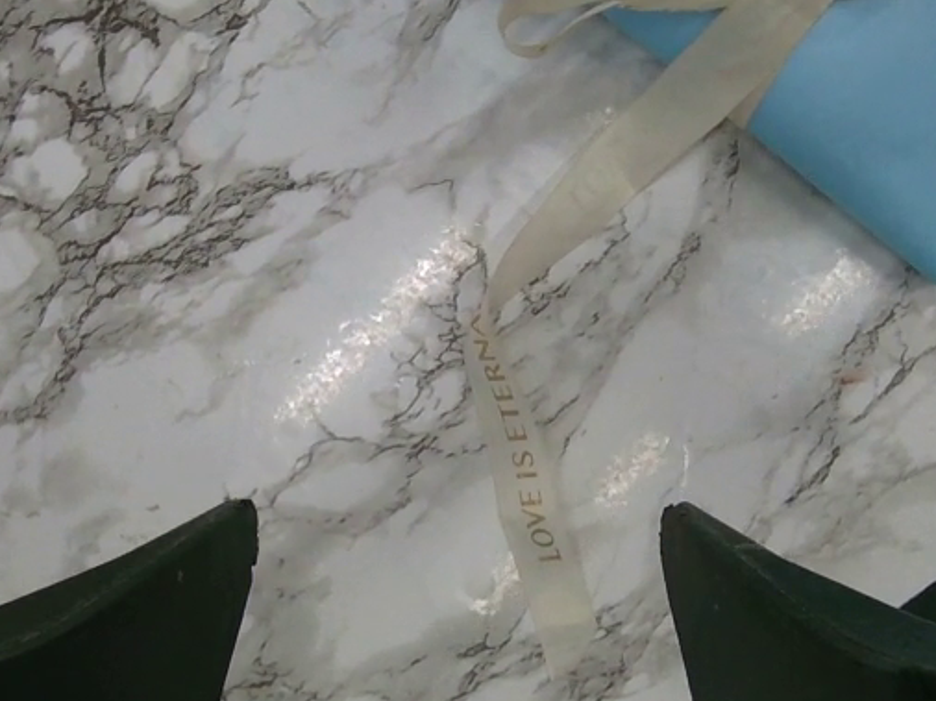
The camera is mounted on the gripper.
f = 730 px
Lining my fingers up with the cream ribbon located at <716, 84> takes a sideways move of 81 mm to the right.
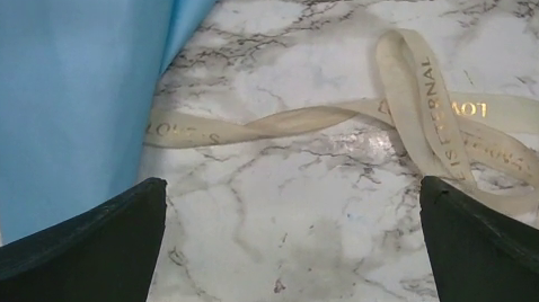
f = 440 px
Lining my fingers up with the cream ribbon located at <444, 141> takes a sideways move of 99 mm to the right.
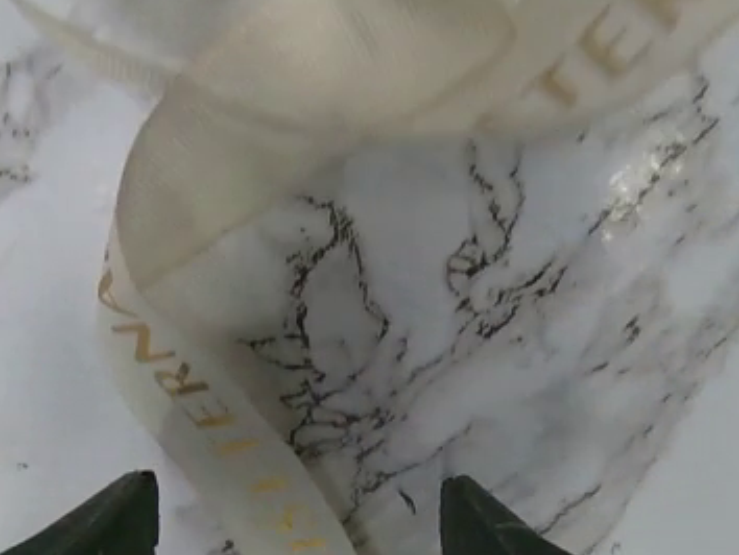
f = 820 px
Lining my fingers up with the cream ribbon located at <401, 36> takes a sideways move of 16 mm to the right.
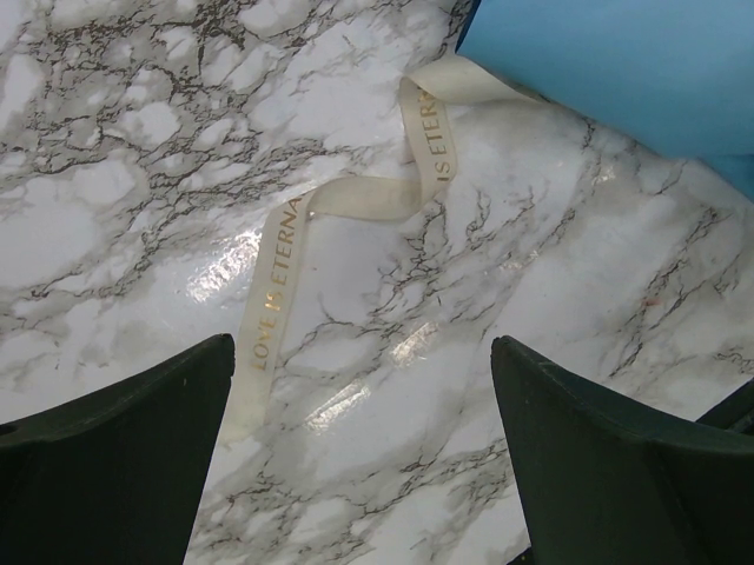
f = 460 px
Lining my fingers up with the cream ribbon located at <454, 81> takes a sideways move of 48 mm to the right.
